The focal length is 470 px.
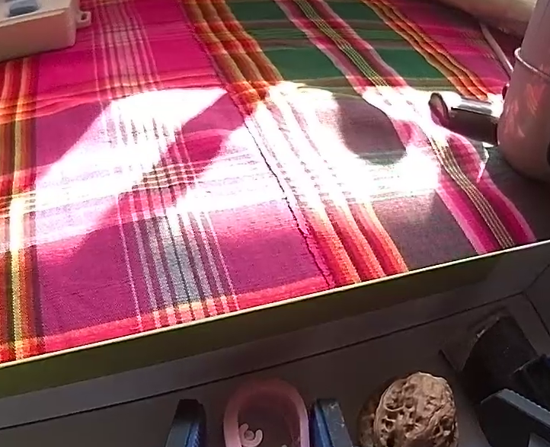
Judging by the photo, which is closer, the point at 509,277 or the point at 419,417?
the point at 419,417

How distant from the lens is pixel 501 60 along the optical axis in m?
0.32

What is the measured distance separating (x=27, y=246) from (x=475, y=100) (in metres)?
0.24

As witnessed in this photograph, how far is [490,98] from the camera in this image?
0.893 ft

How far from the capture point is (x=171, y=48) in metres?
0.26

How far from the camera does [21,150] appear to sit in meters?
0.19

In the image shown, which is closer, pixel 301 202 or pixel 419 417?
pixel 419 417

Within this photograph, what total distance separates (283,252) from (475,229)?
8.8 cm

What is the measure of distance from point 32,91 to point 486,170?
0.769ft

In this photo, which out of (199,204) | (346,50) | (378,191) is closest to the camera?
(199,204)

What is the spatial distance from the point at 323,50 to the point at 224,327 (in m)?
0.22

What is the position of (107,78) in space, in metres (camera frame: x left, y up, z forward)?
(0.086, 0.079, 0.228)

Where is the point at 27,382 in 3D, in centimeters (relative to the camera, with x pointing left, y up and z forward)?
(6.0, -3.7, 9.7)

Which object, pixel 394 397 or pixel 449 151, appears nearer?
pixel 394 397

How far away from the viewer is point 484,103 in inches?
9.81

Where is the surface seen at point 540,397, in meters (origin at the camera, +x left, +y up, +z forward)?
(-0.080, -0.048, 0.117)

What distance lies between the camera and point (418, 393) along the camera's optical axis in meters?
0.11

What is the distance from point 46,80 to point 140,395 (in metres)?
0.18

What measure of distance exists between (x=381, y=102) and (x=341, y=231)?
100 millimetres

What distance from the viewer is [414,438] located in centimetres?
10.1

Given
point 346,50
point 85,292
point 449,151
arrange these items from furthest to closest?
1. point 346,50
2. point 449,151
3. point 85,292

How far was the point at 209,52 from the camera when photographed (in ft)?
0.84

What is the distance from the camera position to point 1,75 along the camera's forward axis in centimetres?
22.5
